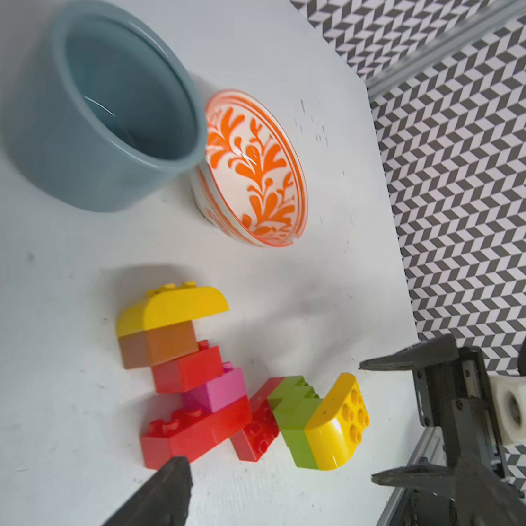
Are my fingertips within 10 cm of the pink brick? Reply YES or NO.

NO

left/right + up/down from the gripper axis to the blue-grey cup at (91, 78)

Move 11.8 cm to the left and 10.3 cm up.

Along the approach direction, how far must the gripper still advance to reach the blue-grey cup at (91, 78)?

The blue-grey cup: 13.9 cm.

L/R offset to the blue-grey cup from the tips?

Probably 11.8 cm to the left.

